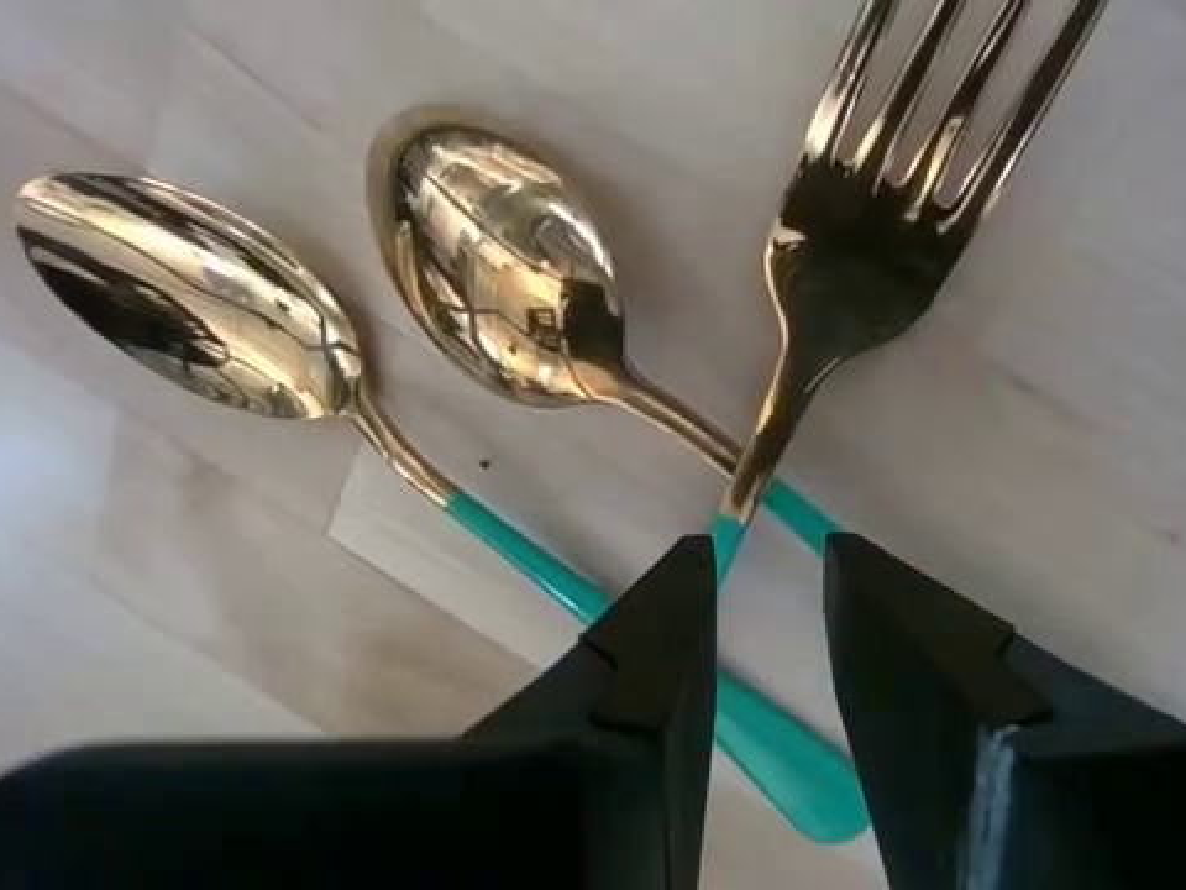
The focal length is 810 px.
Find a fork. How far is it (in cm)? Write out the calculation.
Pixel: (870, 238)
Opposite edges: (779, 216), (932, 300)
Size in pixels = √((932 - 779)² + (300 - 216)²) = 175 px
Physical size ≈ 2.5 cm
Depth = focal length · physical size / size in pixels = 810 · 2.5 / 175 = 11.6 cm
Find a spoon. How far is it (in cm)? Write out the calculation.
Pixel: (495, 255)
Opposite edges: (458, 362), (610, 266)
Size in pixels = √((610 - 458)² + (362 - 266)²) = 180 px
Physical size ≈ 3.0 cm
Depth = focal length · physical size / size in pixels = 810 · 3.0 / 180 = 13.5 cm
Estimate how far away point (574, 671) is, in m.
0.068
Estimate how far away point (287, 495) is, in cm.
15.7
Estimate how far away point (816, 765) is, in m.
0.145
